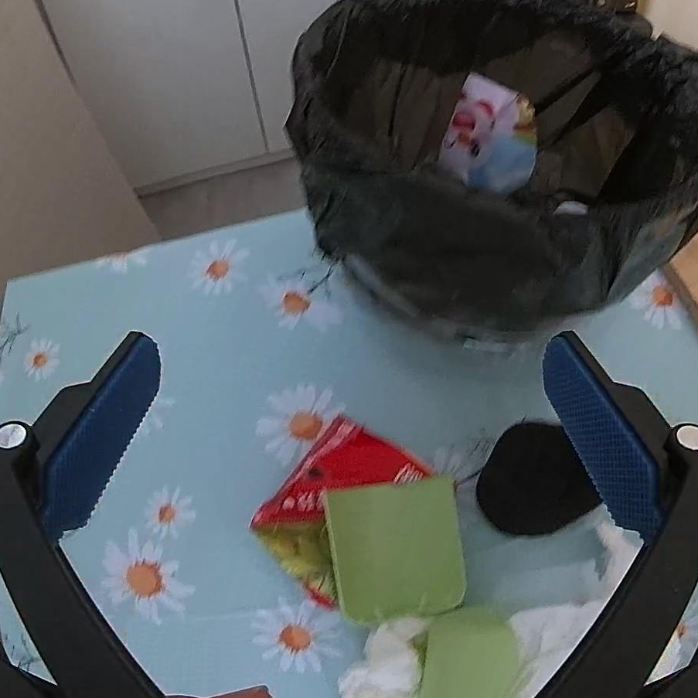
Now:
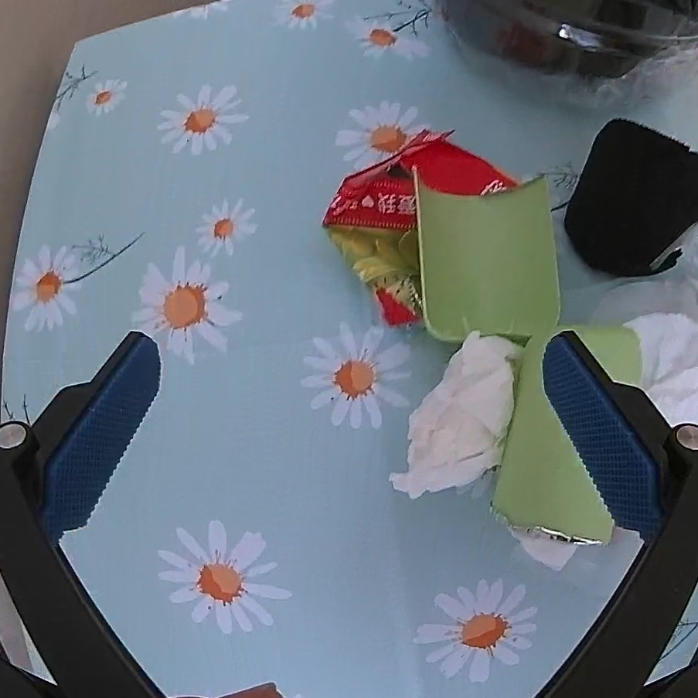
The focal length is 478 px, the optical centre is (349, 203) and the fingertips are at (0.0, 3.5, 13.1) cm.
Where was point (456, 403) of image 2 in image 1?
[370, 678]
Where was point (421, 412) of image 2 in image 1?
[345, 680]
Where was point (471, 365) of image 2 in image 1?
[381, 652]
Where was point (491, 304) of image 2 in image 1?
[401, 588]
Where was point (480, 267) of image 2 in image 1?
[391, 557]
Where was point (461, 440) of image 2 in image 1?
out of view
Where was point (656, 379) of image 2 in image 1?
[540, 654]
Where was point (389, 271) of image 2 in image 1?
[311, 569]
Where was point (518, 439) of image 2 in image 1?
[425, 695]
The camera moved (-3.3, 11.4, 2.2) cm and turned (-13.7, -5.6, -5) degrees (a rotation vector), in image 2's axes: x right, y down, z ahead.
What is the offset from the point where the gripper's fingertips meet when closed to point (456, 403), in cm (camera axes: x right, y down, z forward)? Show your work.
Match in image 1: (370, 678)
Lens distortion: too large to triangulate
Depth by eye ≈ 17.2 cm
Right of the camera ≈ 4.2 cm
Down from the camera ≈ 7.9 cm
From the fingertips = (right, down, depth) - fingertips = (4.2, 7.9, 17.2) - (0.0, 3.5, 13.1) = (4.2, 4.4, 4.1) cm
Would the fingertips close on that exact spot? no
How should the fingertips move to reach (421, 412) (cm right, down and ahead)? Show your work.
Match in image 1: (345, 680)
Lens distortion: too large to triangulate
Depth by eye ≈ 18.1 cm
Right of the camera ≈ 3.0 cm
Down from the camera ≈ 8.6 cm
From the fingertips = (right, down, depth) - fingertips = (3.0, 8.6, 18.1) - (0.0, 3.5, 13.1) = (3.0, 5.1, 5.0) cm
Would the fingertips close on that exact spot? no
